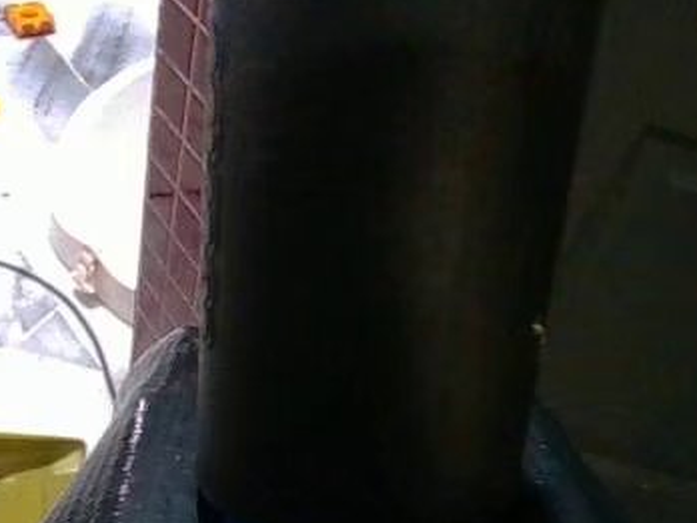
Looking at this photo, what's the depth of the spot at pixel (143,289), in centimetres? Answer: The spot at pixel (143,289) appears at a camera distance of 77.3 cm.
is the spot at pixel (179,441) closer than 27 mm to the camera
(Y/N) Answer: N.
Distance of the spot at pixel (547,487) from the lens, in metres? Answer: Looking through the camera, the spot at pixel (547,487) is about 0.066 m away.
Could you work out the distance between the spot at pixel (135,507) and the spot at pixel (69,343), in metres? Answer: Straight-line distance, the spot at pixel (135,507) to the spot at pixel (69,343): 0.935 m.
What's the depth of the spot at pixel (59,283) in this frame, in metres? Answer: The spot at pixel (59,283) appears at a camera distance of 0.992 m.
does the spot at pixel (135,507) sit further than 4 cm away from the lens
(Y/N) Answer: Y.
